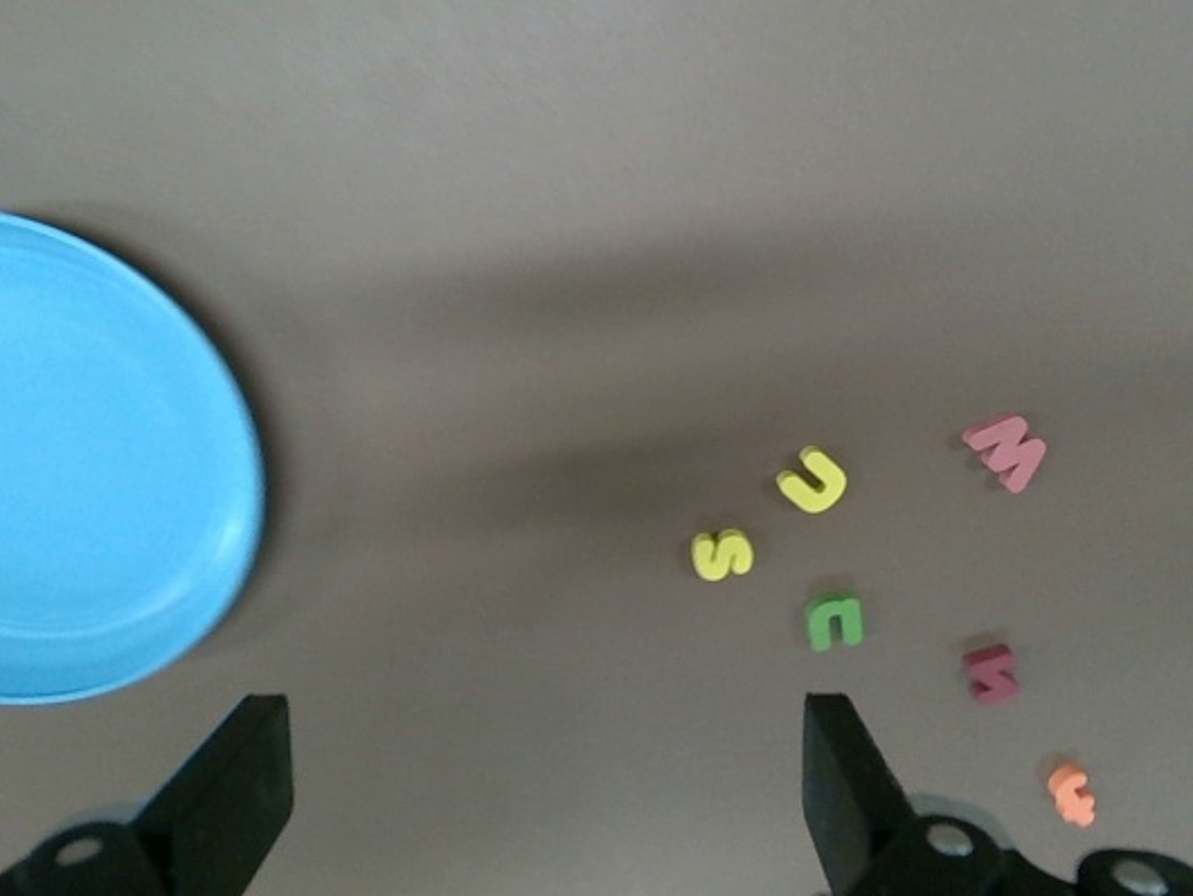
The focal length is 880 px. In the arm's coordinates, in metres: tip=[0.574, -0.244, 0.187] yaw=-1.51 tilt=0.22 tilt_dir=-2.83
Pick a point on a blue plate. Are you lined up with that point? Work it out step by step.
Blue plate: at (68, 455)
Spot straight below the gripper: (549, 389)
Offset right in the image ≈ -0.191 m
Offset up in the image ≈ -0.018 m
Image right, in the arm's axes = (cos(yaw), sin(yaw)) = (cos(-1.51), sin(-1.51)) = (0.061, -0.998)
Image up, in the arm's axes = (-sin(yaw), cos(yaw)) = (0.998, 0.061)
Move = offset right × image right + offset up × image up = -0.191 × (0.061, -0.998) + (-0.018) × (0.998, 0.061) = (-0.030, 0.190) m
New position = tip + move = (0.574, -0.244) + (-0.030, 0.190) = (0.544, -0.054) m
Length of the move = √((-0.030)² + 0.190²) = 0.192 m
Lined up (within 0.02 m)? 0.192 ≥ 0.02, so no
